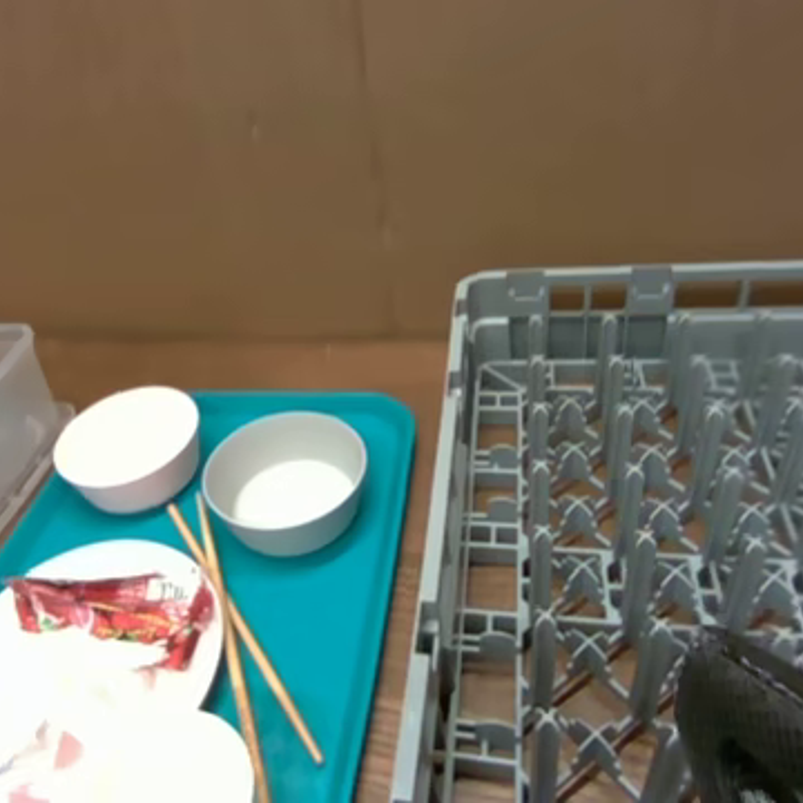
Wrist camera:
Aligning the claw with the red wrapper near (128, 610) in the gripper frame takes 12.9 cm to the left and 24.1 cm down.
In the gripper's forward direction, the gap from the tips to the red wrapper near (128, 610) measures 28.9 cm.
